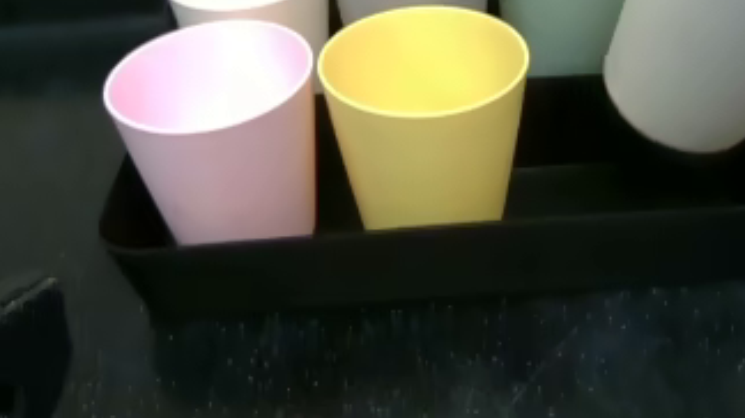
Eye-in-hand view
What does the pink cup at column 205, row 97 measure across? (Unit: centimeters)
About 6 cm

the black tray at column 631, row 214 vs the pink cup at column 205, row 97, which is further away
The pink cup

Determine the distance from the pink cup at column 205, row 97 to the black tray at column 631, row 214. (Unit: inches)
About 7 in

